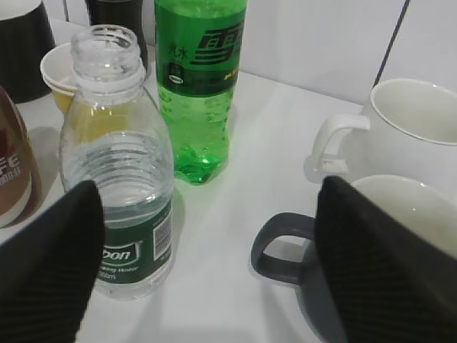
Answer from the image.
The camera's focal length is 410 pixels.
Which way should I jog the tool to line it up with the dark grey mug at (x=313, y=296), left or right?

right

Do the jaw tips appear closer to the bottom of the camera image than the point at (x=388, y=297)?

no

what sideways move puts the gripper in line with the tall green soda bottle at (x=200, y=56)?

left: 5 mm

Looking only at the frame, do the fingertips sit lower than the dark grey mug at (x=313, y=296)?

no

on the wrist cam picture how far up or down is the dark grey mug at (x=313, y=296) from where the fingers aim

down: 115 mm

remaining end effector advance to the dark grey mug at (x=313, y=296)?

about 76 mm

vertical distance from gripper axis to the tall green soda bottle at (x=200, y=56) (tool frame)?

up: 4 mm

